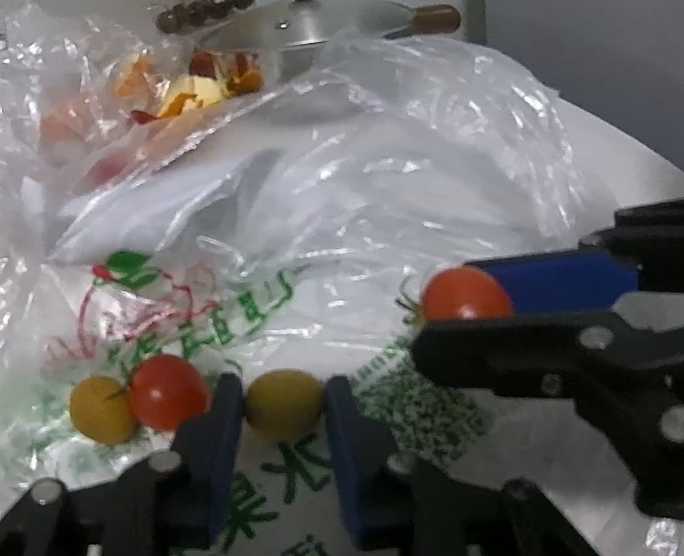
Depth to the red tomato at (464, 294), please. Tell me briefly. Close to 0.104 metres.
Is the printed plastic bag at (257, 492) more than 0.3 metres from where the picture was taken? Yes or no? No
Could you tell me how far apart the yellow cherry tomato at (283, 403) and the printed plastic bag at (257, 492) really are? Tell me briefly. ~0.034 metres
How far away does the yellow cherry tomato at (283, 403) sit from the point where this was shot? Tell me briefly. It's about 0.111 metres away.
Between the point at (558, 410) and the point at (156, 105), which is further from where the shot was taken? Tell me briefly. The point at (156, 105), by depth.
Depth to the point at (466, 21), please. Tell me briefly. Maybe 0.667 metres.
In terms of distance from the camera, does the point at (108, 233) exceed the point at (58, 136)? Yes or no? No
